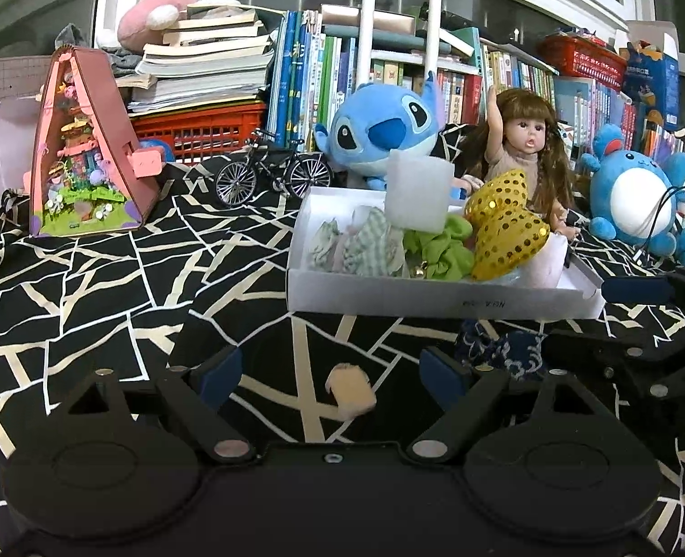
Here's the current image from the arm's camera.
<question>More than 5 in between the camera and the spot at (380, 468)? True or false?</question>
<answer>false</answer>
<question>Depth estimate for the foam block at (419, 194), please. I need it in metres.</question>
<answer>0.26 m</answer>
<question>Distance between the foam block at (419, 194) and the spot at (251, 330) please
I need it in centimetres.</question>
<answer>17 cm</answer>
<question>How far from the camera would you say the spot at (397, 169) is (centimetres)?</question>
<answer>26 cm</answer>
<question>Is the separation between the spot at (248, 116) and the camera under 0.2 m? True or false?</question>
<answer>false</answer>
